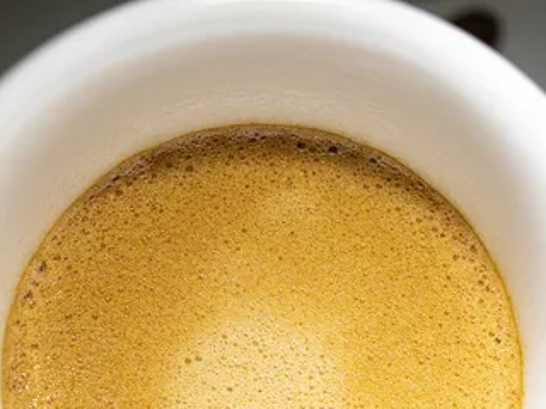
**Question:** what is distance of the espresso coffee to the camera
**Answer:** About 8 in from the camera.

